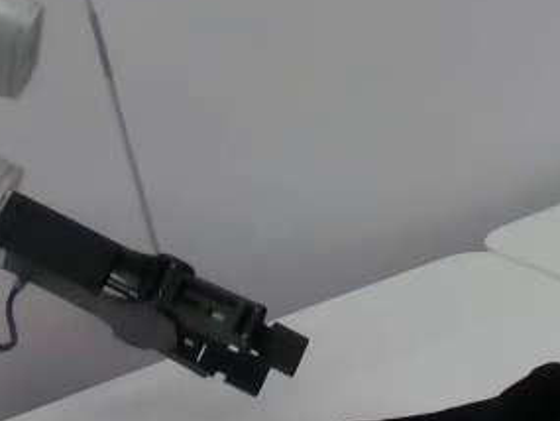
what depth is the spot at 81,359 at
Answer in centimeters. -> Approximately 83.1 centimetres.
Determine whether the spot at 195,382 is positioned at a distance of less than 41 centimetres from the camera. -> No.
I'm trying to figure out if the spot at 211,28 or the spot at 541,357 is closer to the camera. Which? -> The spot at 541,357.
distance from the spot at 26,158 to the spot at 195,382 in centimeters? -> Approximately 18.9 centimetres.
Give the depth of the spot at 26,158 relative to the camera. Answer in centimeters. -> Approximately 79.6 centimetres.
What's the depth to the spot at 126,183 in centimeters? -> Approximately 82.0 centimetres.
